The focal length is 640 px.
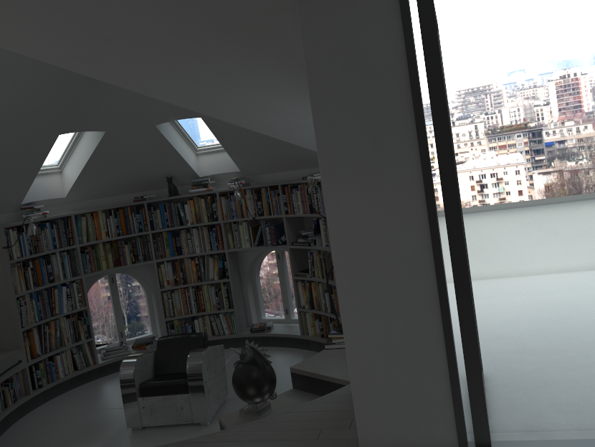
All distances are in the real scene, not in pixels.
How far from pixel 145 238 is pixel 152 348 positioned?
1407 millimetres

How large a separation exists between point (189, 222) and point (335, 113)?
5181 millimetres

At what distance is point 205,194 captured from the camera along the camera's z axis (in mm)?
8194

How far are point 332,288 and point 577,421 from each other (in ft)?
12.6

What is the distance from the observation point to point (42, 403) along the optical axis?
23.6 feet

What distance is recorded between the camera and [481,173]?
63.8ft

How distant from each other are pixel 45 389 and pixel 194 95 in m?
4.61

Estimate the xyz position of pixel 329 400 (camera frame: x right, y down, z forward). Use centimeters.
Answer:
(21, 118, 431)

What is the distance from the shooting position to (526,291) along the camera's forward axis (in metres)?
6.31

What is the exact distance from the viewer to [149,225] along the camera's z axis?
8.09 m

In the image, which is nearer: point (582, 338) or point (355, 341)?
point (355, 341)

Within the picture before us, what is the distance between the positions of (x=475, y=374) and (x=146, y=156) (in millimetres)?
5424

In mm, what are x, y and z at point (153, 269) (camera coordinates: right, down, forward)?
(-1927, 610, 8481)

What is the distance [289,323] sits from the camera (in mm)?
8413

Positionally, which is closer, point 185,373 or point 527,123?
point 185,373

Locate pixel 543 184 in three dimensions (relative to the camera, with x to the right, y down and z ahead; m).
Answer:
(7.22, -1.14, 18.70)

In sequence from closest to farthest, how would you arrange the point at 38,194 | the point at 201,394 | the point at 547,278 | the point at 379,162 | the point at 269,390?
the point at 379,162 → the point at 269,390 → the point at 201,394 → the point at 547,278 → the point at 38,194

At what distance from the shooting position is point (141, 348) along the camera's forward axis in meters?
8.19

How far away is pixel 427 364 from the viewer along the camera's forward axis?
3.34 metres

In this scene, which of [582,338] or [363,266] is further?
[582,338]

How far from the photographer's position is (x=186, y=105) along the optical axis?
434 centimetres

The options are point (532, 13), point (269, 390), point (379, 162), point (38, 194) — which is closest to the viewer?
point (379, 162)

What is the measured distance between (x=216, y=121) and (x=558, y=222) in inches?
152
